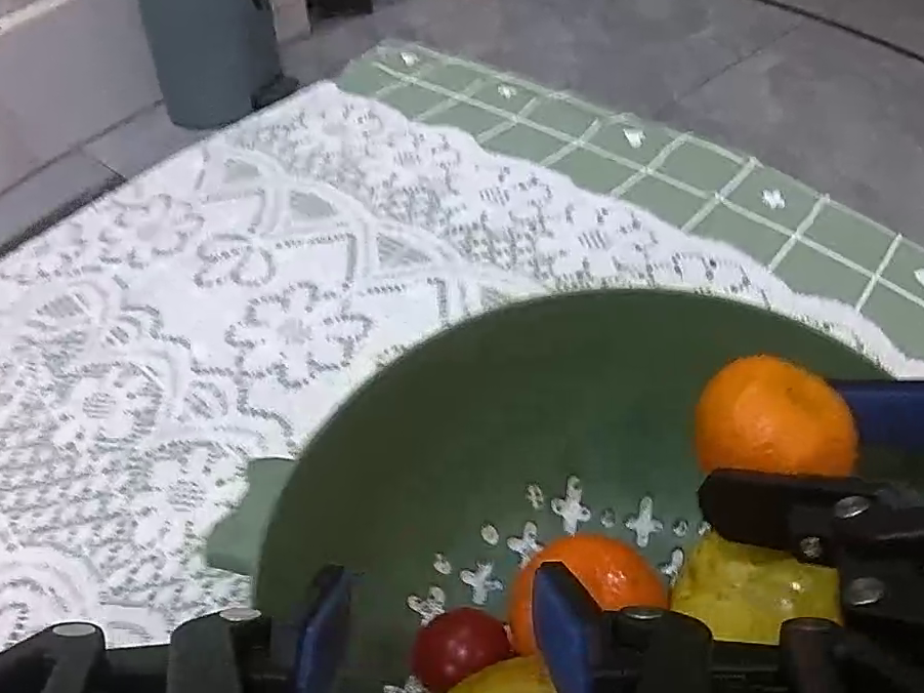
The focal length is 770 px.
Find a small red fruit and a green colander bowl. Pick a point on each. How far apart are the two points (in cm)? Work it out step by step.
Small red fruit: pixel (459, 645), depth: about 21.6 cm
Green colander bowl: pixel (466, 411), depth: about 23.7 cm
Gap in the image plane: about 6.8 cm
Depth gap = 23.7 - 21.6 = 2.1 cm
Total distance = sqrt(gap in the image plane^2 + depth gap^2) = sqrt(6.8^2 + 2.1^2) = 7.1 cm
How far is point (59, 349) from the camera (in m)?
0.36
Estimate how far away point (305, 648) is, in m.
0.11
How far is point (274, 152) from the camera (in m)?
0.47
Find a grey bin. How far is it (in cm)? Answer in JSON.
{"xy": [208, 13], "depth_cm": 121.8}
